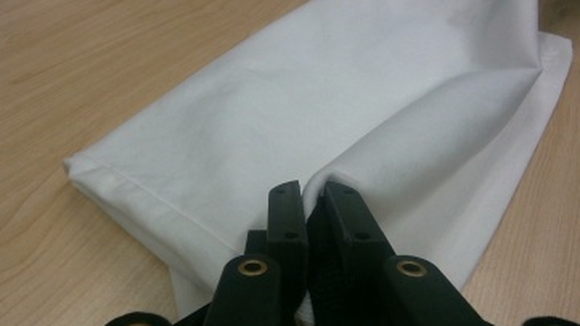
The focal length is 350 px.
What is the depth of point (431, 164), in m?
0.144
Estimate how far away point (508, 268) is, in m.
0.158
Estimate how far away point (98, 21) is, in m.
0.300
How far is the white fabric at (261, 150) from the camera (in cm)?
20.4
